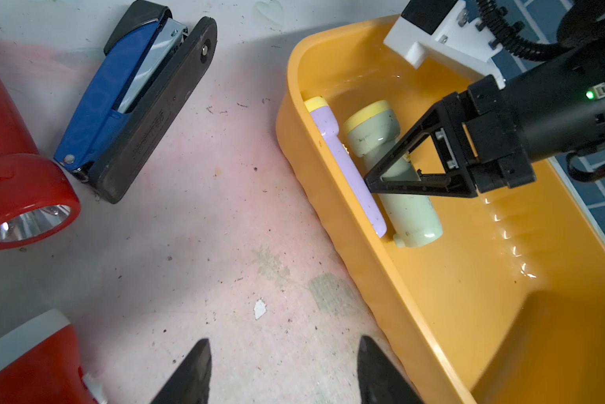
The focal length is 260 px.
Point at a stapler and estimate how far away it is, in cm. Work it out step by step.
Position in the image: (157, 60)
Opposite edges: (77, 178), (178, 22)
Size in the image = √((178 - 77)² + (178 - 22)²) = 186 px
Physical size ≈ 13.7 cm
Distance = focal length · physical size / size in the image = 260 · 13.7 / 186 = 19.2 cm
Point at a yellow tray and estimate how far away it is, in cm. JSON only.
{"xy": [504, 309], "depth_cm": 28.6}
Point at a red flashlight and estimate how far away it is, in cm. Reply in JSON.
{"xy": [18, 202], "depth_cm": 13.2}
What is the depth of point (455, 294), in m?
0.27
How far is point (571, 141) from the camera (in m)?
0.15
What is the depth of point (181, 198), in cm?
20.3
